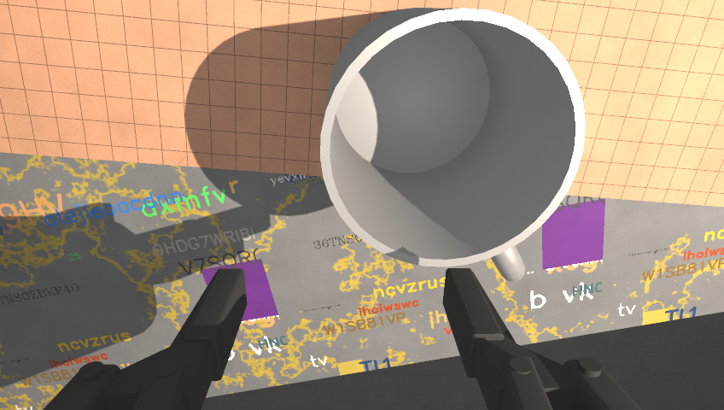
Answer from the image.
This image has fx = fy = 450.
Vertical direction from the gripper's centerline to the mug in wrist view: Up.
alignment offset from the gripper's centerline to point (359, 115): Right: 0.7 centimeters, up: 3.0 centimeters.
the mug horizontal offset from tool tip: Right: 5.3 centimeters.
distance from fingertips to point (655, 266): 22.7 centimeters.
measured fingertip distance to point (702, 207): 23.3 centimeters.
